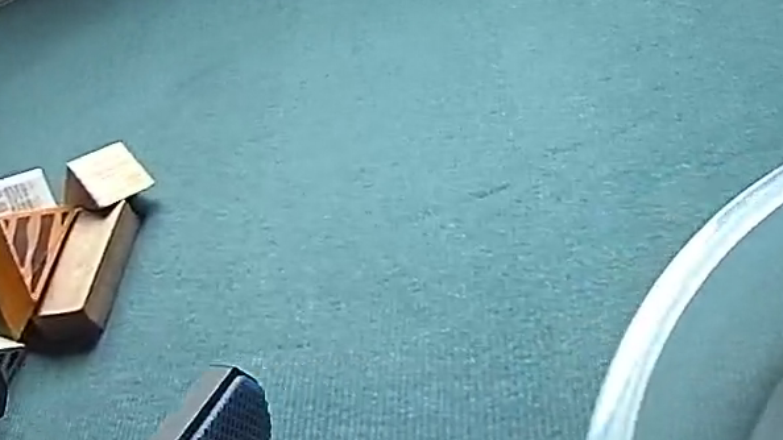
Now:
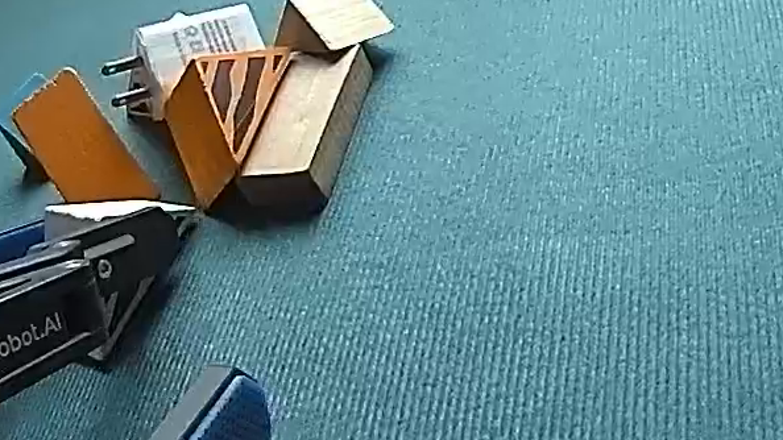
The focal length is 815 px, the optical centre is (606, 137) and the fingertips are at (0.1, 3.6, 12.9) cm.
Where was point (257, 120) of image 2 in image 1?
[48, 267]
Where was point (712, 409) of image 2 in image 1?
out of view
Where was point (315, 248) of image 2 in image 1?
[93, 371]
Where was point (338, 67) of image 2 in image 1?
[107, 221]
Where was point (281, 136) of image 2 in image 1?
[65, 280]
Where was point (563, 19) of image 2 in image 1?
[283, 164]
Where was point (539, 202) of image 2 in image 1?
[249, 324]
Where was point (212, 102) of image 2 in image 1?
[14, 253]
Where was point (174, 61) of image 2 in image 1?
out of view
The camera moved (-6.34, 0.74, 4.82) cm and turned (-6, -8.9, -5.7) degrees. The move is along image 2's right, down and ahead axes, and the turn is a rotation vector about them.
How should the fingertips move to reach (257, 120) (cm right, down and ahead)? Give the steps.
Same point in image 1: (48, 267)
Lens distortion: too large to triangulate
Depth by eye ≈ 23.4 cm
Right of the camera ≈ -10.7 cm
Down from the camera ≈ -0.5 cm
Offset = (right, down, depth) − fingertips = (-10.7, -0.5, 23.4) − (0.1, 3.6, 12.9) = (-10.8, -4.1, 10.5) cm
If I closed now, would that point be between the fingertips? no
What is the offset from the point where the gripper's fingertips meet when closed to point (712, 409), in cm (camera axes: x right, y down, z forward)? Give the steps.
Same point in image 1: out of view, so can't triangulate
Depth by eye ≈ 16.2 cm
Right of the camera ≈ 2.2 cm
Down from the camera ≈ 5.7 cm
Offset = (right, down, depth) − fingertips = (2.2, 5.7, 16.2) − (0.1, 3.6, 12.9) = (2.1, 2.1, 3.3) cm
If I closed now, would that point be between the fingertips? no
